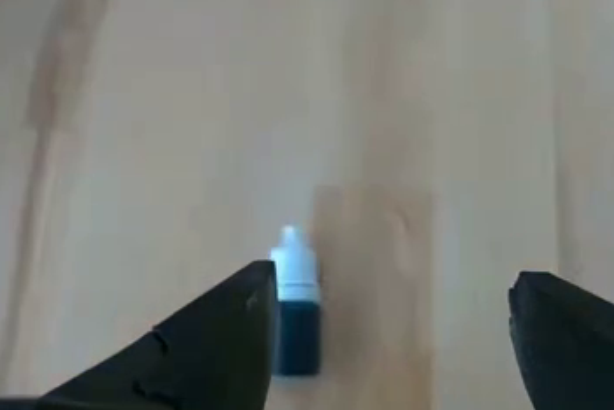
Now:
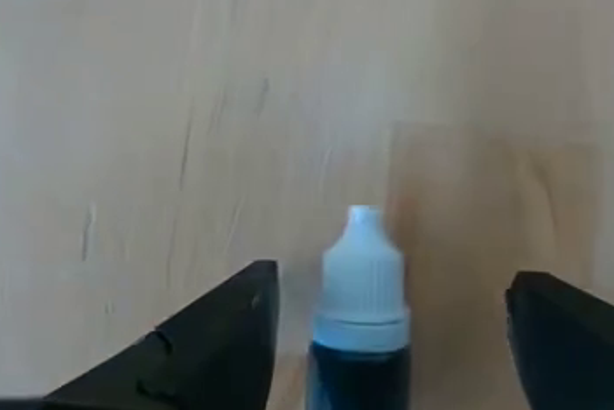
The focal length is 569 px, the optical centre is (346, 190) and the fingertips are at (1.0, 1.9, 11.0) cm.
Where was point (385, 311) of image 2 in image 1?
[304, 278]
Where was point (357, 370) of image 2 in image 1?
[296, 313]
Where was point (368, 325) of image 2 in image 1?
[294, 285]
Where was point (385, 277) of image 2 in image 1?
[306, 262]
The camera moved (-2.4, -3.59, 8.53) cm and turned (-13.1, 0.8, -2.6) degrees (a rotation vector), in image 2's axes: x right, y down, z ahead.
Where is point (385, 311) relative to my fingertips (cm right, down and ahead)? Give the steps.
Same point in image 1: (304, 278)
Lens distortion: small
With the camera's turn undone = (304, 278) rotated by (13.1, -0.8, 2.6) degrees = (295, 145)
Parallax in y = 145 - 311 = -166 px
Pixels from centre = 145 - 190 = -45 px
Depth = (focal length * move down - pixels from centre * move ahead) / parallax = (569 * (-3.59) - (-45) * 8.53) / (-166) = (-2042.71 - (-383.85)) / (-166) = -1658.86 / (-166) = 10.0 cm
Right of the camera = (x - centre x) * depth / focal length = (385 - 346) * 10.0 / 569 = 0.7 cm
Down from the camera = (y - centre y) * depth / focal length = (311 - 190) * 10.0 / 569 = 2.1 cm
From the fingertips = (right, down, depth) - fingertips = (0.7, 2.1, 10.0) - (1.0, 1.9, 11.0) = (-0.3, 0.2, -1.0) cm
Is that point where the fingertips would close? yes
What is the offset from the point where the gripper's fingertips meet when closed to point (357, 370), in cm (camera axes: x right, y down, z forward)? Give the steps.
Same point in image 1: (296, 313)
Lens distortion: small
With the camera's turn undone = (296, 313) rotated by (13.1, -0.8, 2.6) degrees = (287, 179)
Parallax in y = 179 - 370 = -191 px
Pixels from centre = 179 - 190 = -11 px
Depth = (focal length * move down - pixels from centre * move ahead) / parallax = (569 * (-3.59) - (-11) * 8.53) / (-191) = (-2042.71 - (-93.83)) / (-191) = -1948.88 / (-191) = 10.2 cm
Right of the camera = (x - centre x) * depth / focal length = (357 - 346) * 10.2 / 569 = 0.2 cm
Down from the camera = (y - centre y) * depth / focal length = (370 - 190) * 10.2 / 569 = 3.2 cm
From the fingertips = (right, down, depth) - fingertips = (0.2, 3.2, 10.2) - (1.0, 1.9, 11.0) = (-0.8, 1.3, -0.8) cm
Is that point where the fingertips would close? yes
